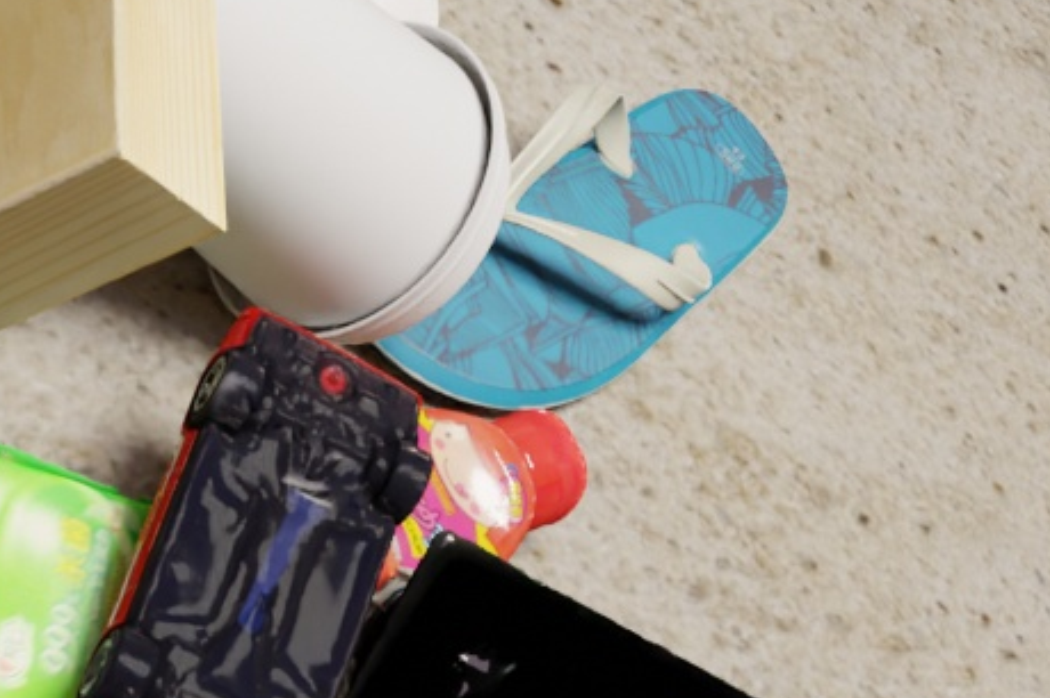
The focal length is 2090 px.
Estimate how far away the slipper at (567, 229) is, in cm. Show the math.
Edge pixels: (732, 103), (441, 396)
Physical span across the view ≈ 18.0 cm
Span in the image = √((732 − 441)² + (396 − 103)²) = 413 px
Depth = focal length × physical span ÷ span in the image = 2090 × 18.0 ÷ 413 = 91.1 cm
